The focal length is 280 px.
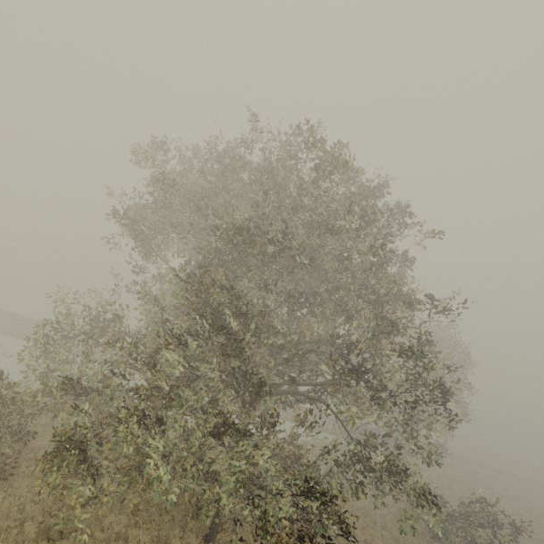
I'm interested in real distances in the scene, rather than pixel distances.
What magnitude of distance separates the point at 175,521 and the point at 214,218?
11.0 m

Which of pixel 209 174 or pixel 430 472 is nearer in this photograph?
pixel 209 174

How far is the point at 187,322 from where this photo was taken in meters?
8.24

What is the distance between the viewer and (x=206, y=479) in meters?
9.80

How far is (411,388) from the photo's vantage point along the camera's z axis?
357 inches

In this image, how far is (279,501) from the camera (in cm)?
661

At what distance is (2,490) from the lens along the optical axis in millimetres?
9351

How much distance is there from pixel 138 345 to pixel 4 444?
5595 millimetres

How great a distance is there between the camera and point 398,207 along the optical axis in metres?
11.7

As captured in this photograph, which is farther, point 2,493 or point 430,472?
point 430,472

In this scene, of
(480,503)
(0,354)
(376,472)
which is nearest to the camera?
(376,472)

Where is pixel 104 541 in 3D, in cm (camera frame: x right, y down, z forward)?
(-512, 827, 884)

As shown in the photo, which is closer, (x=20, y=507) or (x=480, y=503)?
(x=20, y=507)

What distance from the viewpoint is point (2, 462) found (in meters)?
10.1

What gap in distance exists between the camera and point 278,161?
9321mm

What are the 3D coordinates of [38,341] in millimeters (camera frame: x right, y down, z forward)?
(-8982, 2652, 10972)

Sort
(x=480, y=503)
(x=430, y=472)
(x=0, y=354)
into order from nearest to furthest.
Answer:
1. (x=480, y=503)
2. (x=0, y=354)
3. (x=430, y=472)

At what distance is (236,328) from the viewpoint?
797cm
